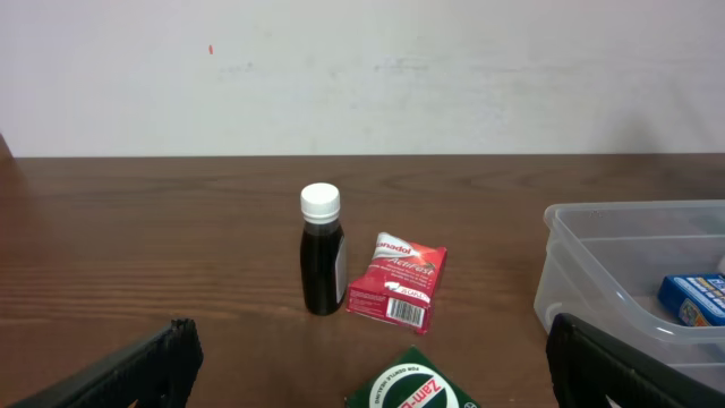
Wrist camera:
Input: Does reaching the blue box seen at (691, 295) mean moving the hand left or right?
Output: Right.
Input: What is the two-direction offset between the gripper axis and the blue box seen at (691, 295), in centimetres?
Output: Right by 27.3 cm, down by 12.9 cm.
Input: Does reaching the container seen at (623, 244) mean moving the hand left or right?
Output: Right.
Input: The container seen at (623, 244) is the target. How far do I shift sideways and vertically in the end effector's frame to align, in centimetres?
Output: Right by 22.6 cm, down by 9.9 cm.
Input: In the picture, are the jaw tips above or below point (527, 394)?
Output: Above.
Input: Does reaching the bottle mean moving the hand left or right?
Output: Left.
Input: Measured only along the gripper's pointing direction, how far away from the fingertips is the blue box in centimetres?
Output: 17.0 cm.
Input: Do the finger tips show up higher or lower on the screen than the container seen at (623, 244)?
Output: Lower.
